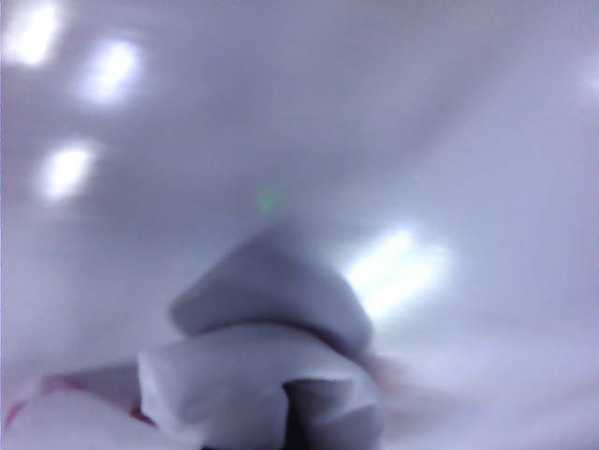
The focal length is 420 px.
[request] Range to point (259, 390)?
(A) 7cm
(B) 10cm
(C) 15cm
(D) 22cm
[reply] B
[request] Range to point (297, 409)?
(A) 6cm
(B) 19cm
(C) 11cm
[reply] C
